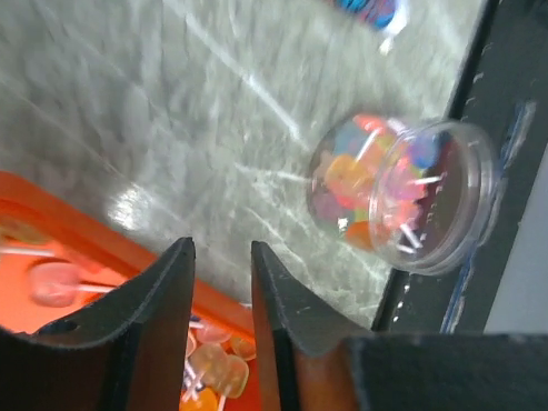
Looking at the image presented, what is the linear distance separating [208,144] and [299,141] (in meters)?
0.057

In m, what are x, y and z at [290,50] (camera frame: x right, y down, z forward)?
(0.009, -0.083, 0.232)

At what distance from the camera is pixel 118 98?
190mm

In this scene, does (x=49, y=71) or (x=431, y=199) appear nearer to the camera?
(x=49, y=71)

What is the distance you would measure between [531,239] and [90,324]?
42.5 cm

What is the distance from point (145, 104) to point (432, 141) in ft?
0.524

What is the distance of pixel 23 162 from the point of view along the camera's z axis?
0.573ft

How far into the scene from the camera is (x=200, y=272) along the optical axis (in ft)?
0.769

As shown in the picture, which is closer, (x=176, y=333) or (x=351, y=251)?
(x=176, y=333)

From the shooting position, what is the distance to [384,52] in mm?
268

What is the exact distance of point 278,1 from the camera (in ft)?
0.727

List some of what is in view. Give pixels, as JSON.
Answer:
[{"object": "small clear cup", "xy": [402, 190]}]

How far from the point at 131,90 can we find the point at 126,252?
74mm

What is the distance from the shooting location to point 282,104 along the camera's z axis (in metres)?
0.237

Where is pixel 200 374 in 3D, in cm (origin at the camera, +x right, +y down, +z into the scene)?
(-4.0, 9.3, 23.7)

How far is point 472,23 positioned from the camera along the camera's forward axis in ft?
1.000

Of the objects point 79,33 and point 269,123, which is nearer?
point 79,33

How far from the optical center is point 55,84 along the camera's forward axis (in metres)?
0.174
